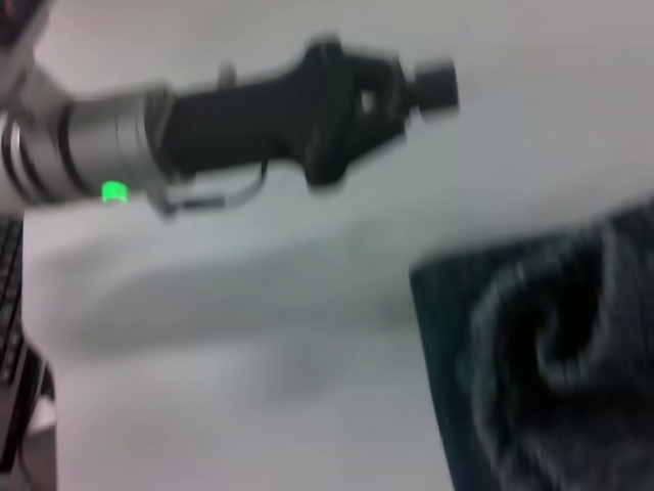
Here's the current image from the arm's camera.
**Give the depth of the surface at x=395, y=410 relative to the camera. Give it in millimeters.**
325 millimetres

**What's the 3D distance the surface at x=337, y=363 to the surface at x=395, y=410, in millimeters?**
43 millimetres

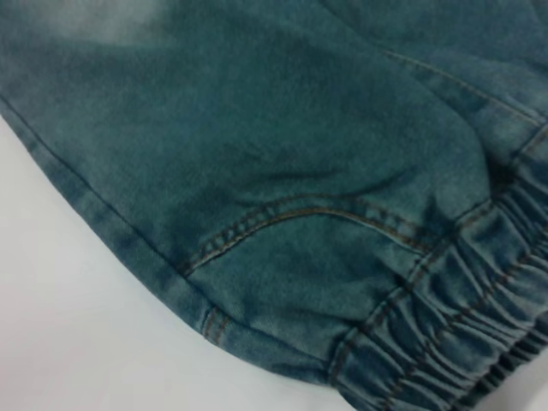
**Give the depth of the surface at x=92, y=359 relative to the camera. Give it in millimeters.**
248 millimetres

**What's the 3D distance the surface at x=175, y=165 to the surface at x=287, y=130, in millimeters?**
61 millimetres

